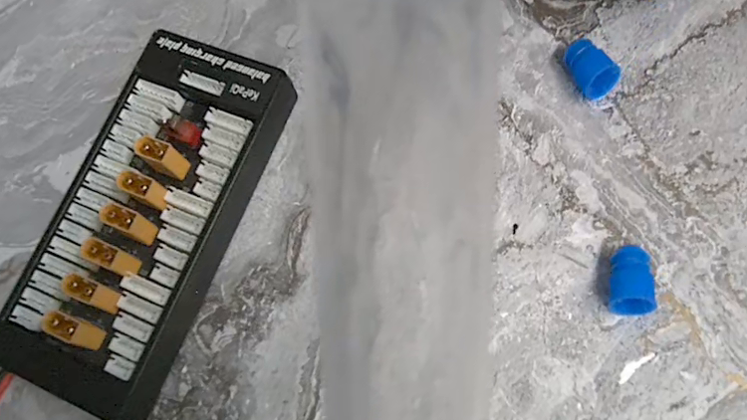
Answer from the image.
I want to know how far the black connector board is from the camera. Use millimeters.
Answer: The black connector board appears at a camera distance of 252 mm.
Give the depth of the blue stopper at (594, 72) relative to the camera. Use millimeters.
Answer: The z-distance from the camera to the blue stopper at (594, 72) is 259 mm.
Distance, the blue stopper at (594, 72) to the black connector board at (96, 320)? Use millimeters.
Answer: distance from the blue stopper at (594, 72) to the black connector board at (96, 320) is roughly 209 mm
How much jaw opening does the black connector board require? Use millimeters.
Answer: The black connector board measures 68 mm across.
